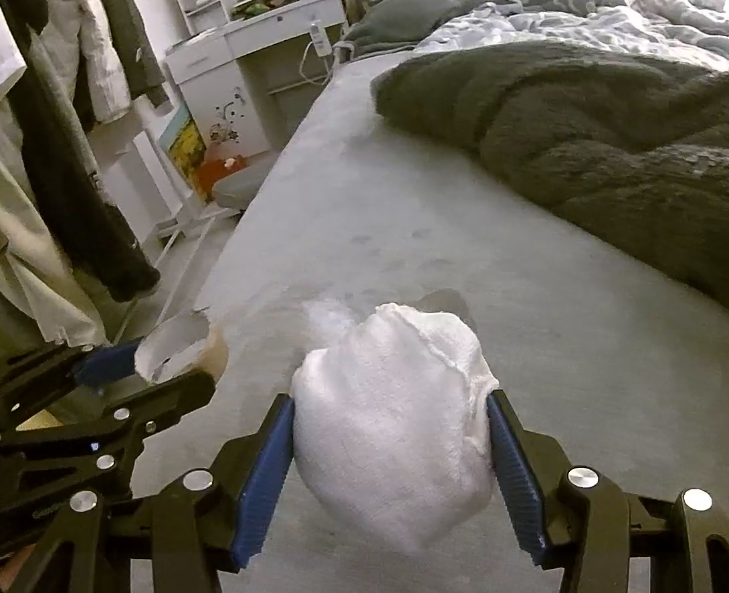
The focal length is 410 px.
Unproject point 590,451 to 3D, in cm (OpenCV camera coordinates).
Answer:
(10.1, 7.1, 15.7)

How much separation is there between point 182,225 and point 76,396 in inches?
32.75

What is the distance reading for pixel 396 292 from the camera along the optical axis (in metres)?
0.275

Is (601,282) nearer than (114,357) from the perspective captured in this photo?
No

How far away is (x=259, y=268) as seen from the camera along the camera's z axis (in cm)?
35.1

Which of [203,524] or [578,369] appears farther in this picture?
[578,369]

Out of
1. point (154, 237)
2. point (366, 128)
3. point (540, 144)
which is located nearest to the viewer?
point (540, 144)

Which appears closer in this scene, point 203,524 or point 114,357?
point 203,524

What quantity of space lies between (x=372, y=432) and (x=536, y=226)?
0.758ft

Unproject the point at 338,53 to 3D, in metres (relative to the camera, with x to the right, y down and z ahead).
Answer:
(-0.086, -0.717, 1.067)

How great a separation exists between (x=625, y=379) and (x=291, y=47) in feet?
5.857

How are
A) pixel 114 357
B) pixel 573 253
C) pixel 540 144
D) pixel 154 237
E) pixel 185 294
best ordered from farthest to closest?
pixel 154 237
pixel 185 294
pixel 540 144
pixel 573 253
pixel 114 357

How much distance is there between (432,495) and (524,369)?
0.419 ft

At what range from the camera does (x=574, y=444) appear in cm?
16.3

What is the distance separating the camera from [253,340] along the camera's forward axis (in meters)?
0.282

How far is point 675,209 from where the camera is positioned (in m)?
0.183

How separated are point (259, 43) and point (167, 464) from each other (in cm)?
160.5

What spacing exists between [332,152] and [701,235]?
0.432 metres

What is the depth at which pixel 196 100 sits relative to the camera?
4.937ft

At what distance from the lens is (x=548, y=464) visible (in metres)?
0.078

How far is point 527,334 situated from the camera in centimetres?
21.7

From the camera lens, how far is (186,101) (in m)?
1.510

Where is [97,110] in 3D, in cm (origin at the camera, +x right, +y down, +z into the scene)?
(-73.6, -49.6, 86.0)
